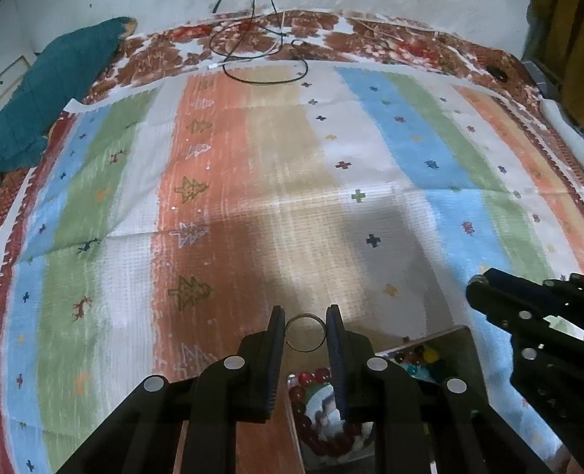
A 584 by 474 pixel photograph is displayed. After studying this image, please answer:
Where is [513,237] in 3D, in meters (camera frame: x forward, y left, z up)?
(0.279, -0.315, 0.005)

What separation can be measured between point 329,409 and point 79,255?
31.9 centimetres

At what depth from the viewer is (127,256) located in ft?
0.799

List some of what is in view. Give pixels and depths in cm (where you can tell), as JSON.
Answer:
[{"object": "teal pillow", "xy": [52, 93]}, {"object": "thin silver ring", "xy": [305, 332]}, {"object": "dark jewelry box", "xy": [466, 353], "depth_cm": 15.4}, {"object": "red bead bracelet", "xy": [322, 432]}, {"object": "striped cloth", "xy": [257, 161], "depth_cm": 32.4}]

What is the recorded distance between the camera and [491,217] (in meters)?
0.294

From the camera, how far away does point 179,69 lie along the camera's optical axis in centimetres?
49.1

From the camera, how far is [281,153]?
1.091 ft

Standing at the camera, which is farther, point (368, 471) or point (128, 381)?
point (128, 381)

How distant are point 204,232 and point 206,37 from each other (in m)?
0.661

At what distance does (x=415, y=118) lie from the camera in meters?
0.406

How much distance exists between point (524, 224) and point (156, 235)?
1.677 feet

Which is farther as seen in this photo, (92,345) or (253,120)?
(253,120)

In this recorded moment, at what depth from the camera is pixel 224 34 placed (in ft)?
1.869

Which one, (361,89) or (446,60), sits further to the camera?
(446,60)

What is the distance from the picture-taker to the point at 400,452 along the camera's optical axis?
0.127ft

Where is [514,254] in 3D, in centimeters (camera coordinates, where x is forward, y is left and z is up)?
(26.4, -30.2, -2.0)

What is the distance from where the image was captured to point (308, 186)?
302mm

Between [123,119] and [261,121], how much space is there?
0.920 feet
